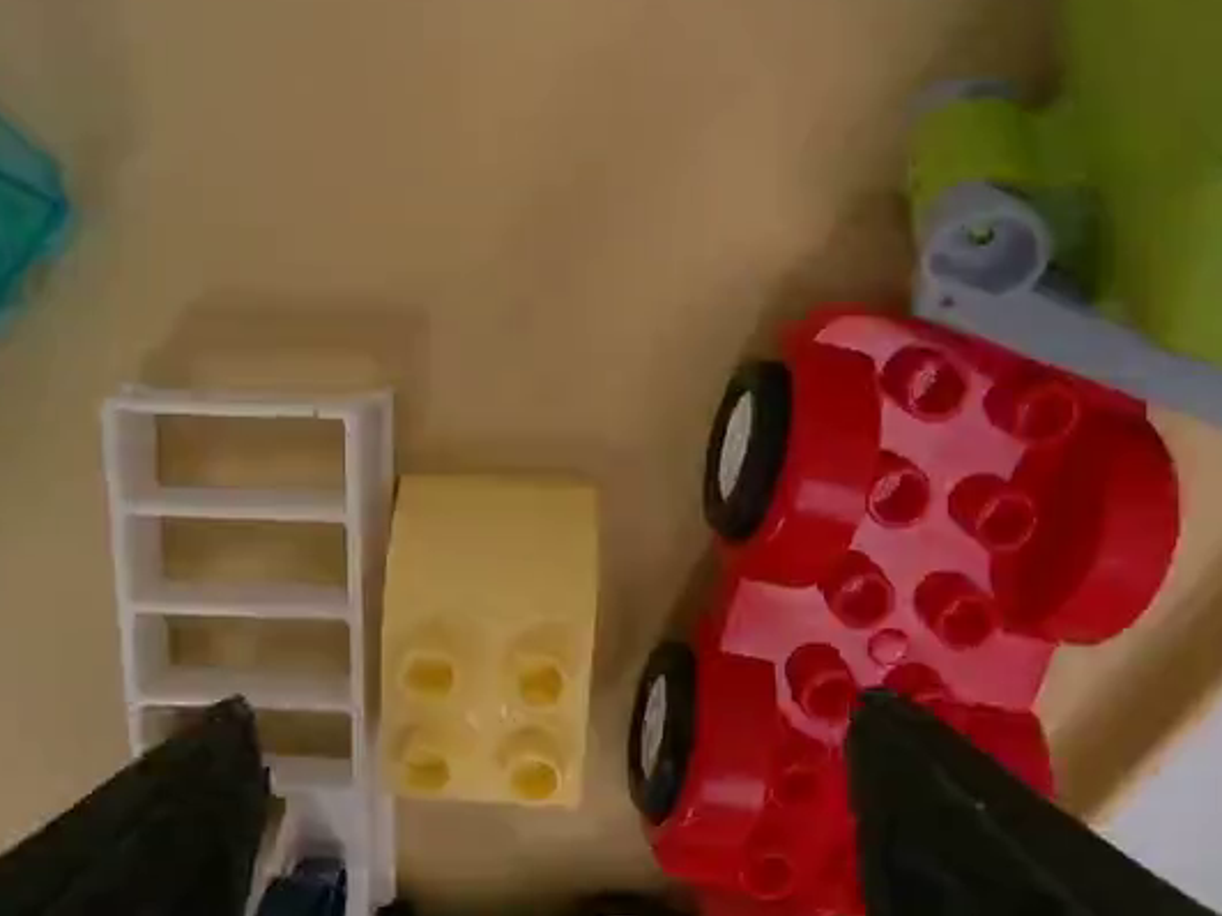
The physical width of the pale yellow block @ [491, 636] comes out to 32 millimetres.
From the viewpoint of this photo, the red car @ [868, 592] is 133 millimetres away.
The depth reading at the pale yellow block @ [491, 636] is 135 millimetres.
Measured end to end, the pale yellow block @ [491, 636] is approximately 51 millimetres.
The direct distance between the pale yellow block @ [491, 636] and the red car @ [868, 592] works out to 57 millimetres.
